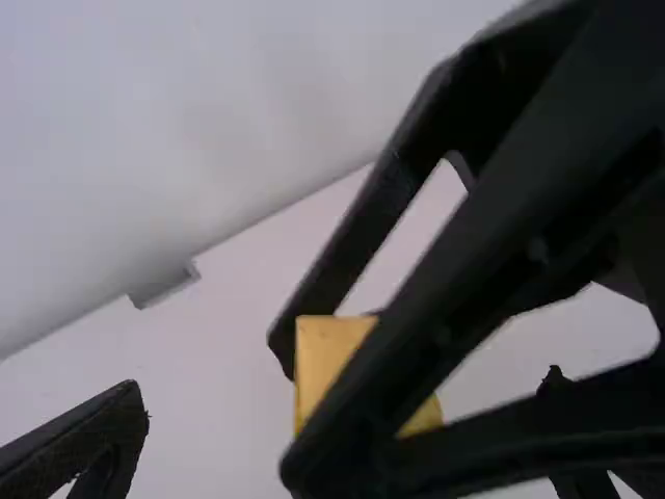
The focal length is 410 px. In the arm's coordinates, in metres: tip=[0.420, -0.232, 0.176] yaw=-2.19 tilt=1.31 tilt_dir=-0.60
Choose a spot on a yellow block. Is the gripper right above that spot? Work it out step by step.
Yellow block: at (320, 359)
Where the gripper would land: (343, 400)
Gap right in the image: about -0.003 m
Gap up in the image: about -0.003 m
Image right, in the arm's axes = (cos(yaw), sin(yaw)) = (cos(-2.19), sin(-2.19)) = (-0.580, -0.814)
Image up, in the arm's axes = (-sin(yaw), cos(yaw)) = (0.814, -0.580)
Move = gap right * image right + gap up * image up = -0.003 * (-0.580, -0.814) + (-0.003) * (0.814, -0.580) = (-0.001, 0.004) m
New position = tip + move = (0.420, -0.232) + (-0.001, 0.004) = (0.419, -0.228) m
Length of the move = sqrt((-0.001)^2 + 0.004^2) = 0.004 m
Lined up (within 0.02 m)? 0.004 < 0.02, so yes
